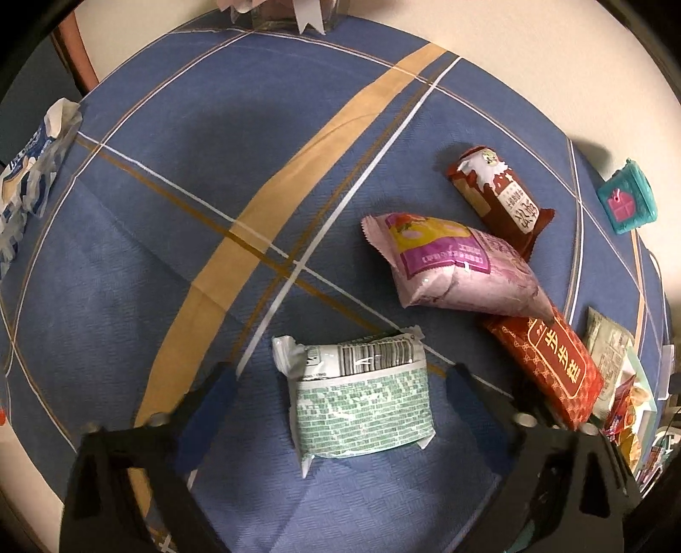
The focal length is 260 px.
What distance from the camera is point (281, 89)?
6.45 inches

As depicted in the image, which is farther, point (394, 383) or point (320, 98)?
point (320, 98)

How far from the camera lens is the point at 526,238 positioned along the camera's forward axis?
13.6cm

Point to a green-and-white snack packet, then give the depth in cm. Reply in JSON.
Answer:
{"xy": [362, 404], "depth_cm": 10.2}

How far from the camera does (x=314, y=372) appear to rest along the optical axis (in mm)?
101

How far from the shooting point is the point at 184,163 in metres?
0.141

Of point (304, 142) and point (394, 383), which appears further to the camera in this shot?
point (304, 142)

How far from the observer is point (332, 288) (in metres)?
0.136

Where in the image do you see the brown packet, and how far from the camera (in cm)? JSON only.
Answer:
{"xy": [498, 196], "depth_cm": 13.7}

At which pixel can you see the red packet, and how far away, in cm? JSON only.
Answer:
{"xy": [549, 362], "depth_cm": 11.5}

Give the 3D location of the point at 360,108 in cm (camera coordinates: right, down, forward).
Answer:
(1.7, -14.2, 16.6)

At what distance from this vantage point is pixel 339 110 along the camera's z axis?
0.536ft

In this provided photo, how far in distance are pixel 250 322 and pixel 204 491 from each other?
108 mm

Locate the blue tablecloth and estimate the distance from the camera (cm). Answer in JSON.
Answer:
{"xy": [192, 192], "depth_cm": 13.7}

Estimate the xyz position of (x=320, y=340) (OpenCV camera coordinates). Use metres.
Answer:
(-0.009, 0.024, 0.130)

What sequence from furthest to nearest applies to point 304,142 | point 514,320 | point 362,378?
point 304,142, point 514,320, point 362,378

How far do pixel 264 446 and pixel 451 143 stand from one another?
0.793ft

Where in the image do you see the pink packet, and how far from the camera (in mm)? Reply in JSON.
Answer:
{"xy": [456, 264], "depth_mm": 98}

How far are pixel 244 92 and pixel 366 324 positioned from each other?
207 mm

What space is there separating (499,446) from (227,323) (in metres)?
0.131

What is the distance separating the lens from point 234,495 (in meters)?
0.106

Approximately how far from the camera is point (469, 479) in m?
0.122

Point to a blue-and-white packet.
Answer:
[30,170]
